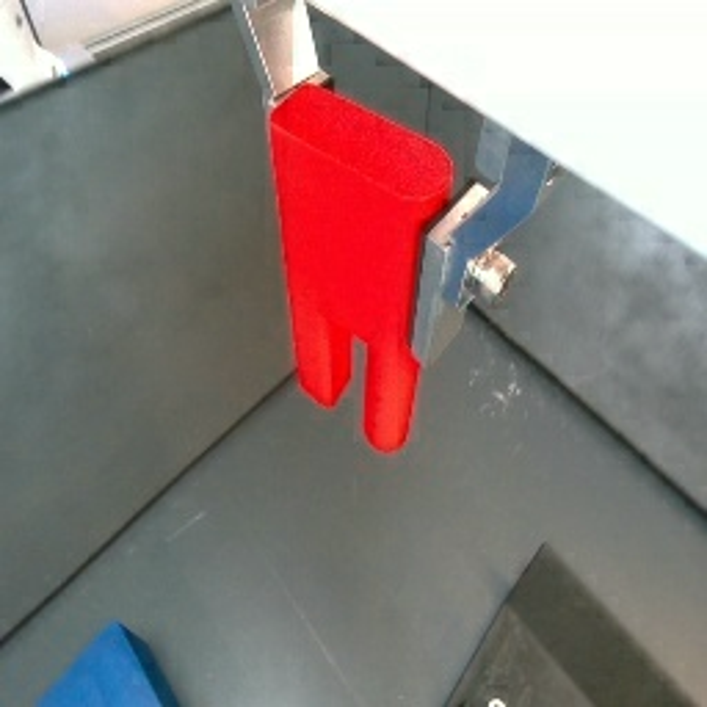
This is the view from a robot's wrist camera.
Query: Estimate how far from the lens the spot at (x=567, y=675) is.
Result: 10.4 inches
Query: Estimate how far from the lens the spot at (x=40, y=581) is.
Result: 10.9 inches
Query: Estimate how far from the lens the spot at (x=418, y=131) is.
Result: 16.8 inches
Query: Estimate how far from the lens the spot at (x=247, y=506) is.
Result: 12.5 inches
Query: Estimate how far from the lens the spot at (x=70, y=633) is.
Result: 10.9 inches
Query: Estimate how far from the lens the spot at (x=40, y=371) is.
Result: 10.7 inches
